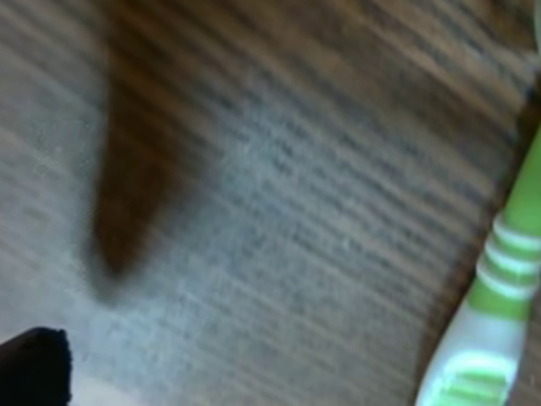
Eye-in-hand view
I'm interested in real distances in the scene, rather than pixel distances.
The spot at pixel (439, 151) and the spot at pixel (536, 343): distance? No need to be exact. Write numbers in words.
Forty-one millimetres.
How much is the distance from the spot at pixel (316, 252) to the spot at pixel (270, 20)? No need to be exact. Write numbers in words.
Thirty-eight millimetres.
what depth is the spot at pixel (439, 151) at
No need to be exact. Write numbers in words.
Seventy-eight millimetres.
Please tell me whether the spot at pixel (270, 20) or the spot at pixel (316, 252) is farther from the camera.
The spot at pixel (316, 252).
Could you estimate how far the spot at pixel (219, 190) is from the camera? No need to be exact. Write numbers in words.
Ninety millimetres.
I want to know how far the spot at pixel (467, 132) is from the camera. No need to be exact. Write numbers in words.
Seventy-six millimetres.
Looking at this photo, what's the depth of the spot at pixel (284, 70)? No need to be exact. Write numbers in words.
Seventy-six millimetres.
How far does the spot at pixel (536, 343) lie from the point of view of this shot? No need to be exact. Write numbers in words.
Ninety-five millimetres.
